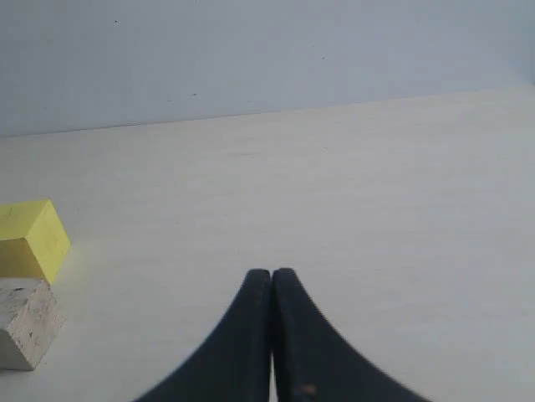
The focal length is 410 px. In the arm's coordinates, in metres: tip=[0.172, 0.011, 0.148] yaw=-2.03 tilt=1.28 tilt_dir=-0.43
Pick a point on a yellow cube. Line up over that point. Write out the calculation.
Yellow cube: at (34, 240)
Going straight down, the gripper lands: below the image
Error right in the image ~ -0.221 m
Error up in the image ~ 0.192 m
Image right, in the arm's axes = (cos(yaw), sin(yaw)) = (cos(-2.03), sin(-2.03)) = (-0.443, -0.896)
Image up, in the arm's axes = (-sin(yaw), cos(yaw)) = (0.896, -0.443)
Move = error right * image right + error up * image up = -0.221 * (-0.443, -0.896) + 0.192 * (0.896, -0.443) = (0.270, 0.113) m
Goal = tip + move = (0.172, 0.011) + (0.270, 0.113) = (0.442, 0.124) m
Distance to move = sqrt(0.270**2 + 0.113**2) = 0.293 m
Lined up before the move (within 0.02 m)? 0.293 >= 0.02, so no
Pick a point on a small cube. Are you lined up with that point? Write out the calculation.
Small cube: at (30, 317)
Going straight down, the gripper lands: below the image
Error right in the image ~ -0.190 m
Error up in the image ~ 0.113 m
Image right, in the arm's axes = (cos(yaw), sin(yaw)) = (cos(-2.03), sin(-2.03)) = (-0.443, -0.896)
Image up, in the arm's axes = (-sin(yaw), cos(yaw)) = (0.896, -0.443)
Move = error right * image right + error up * image up = -0.190 * (-0.443, -0.896) + 0.113 * (0.896, -0.443) = (0.185, 0.120) m
Goal = tip + move = (0.172, 0.011) + (0.185, 0.120) = (0.357, 0.131) m
Distance to move = sqrt(0.185**2 + 0.120**2) = 0.221 m
Lined up (within 0.02 m)? 0.221 >= 0.02, so no
